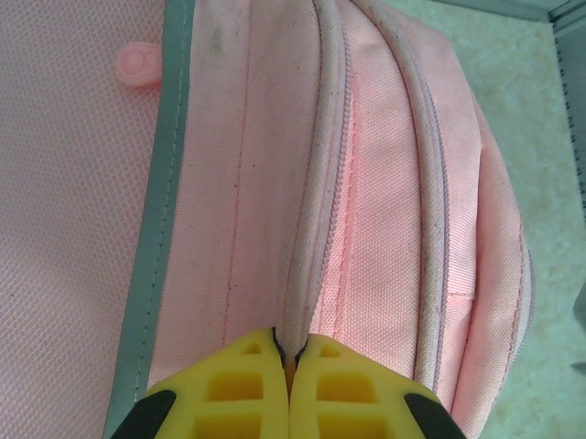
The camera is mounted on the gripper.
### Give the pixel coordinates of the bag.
x=394, y=183

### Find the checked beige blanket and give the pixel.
The camera can't see the checked beige blanket from here.

